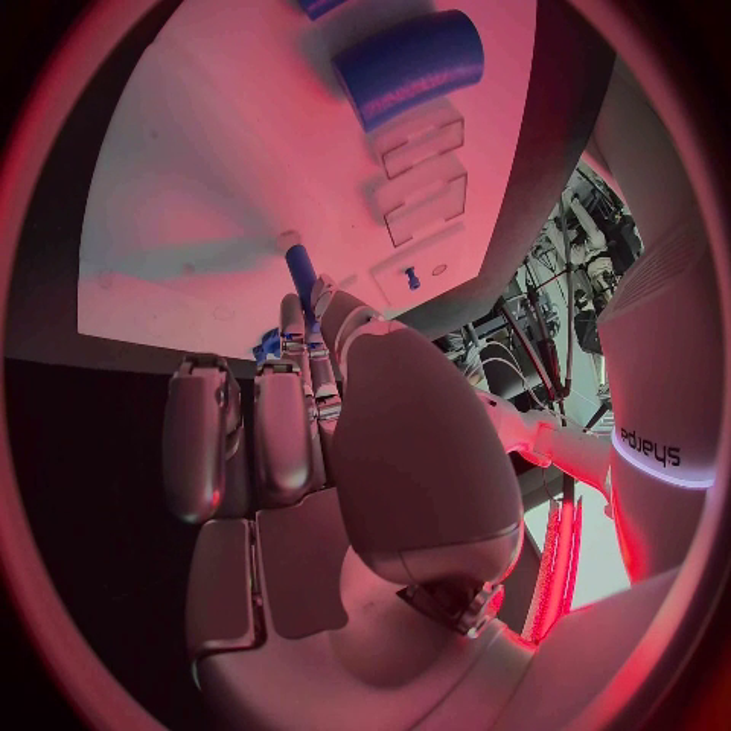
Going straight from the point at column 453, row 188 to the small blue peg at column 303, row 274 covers 0.123 m.
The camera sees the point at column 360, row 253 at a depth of 0.188 m.
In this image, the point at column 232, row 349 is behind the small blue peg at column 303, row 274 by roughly 0.114 m.
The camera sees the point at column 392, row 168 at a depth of 0.105 m.
